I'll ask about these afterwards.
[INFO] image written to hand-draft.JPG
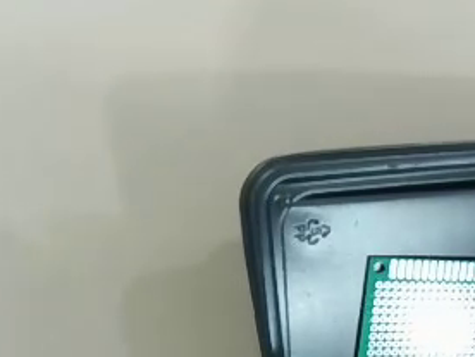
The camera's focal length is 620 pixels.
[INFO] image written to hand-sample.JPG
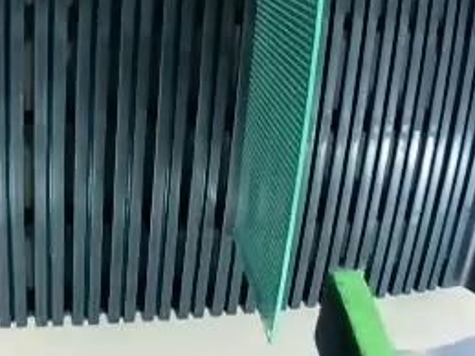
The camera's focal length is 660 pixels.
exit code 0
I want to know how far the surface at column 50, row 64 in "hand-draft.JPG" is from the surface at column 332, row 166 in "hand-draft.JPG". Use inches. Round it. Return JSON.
{"result_in": 4}
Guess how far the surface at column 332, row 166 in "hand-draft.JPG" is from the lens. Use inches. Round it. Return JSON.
{"result_in": 5}
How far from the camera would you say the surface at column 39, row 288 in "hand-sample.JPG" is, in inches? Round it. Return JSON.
{"result_in": 10}
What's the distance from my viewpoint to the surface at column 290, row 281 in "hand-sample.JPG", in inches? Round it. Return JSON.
{"result_in": 12}
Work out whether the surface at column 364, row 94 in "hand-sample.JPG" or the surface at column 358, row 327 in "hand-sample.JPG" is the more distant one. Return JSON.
{"result": "surface at column 364, row 94 in \"hand-sample.JPG\""}
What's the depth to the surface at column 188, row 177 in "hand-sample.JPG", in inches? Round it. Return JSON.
{"result_in": 11}
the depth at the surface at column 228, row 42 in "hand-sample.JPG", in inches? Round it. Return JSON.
{"result_in": 10}
